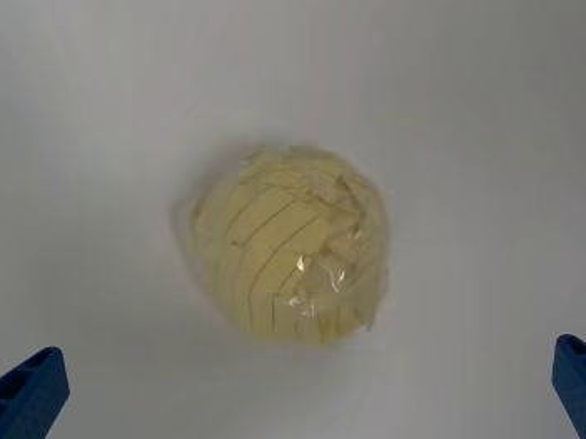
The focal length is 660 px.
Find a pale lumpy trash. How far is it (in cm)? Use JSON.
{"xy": [294, 244], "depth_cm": 19.1}
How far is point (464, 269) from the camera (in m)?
0.265
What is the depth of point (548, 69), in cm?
29.6
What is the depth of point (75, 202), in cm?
23.7
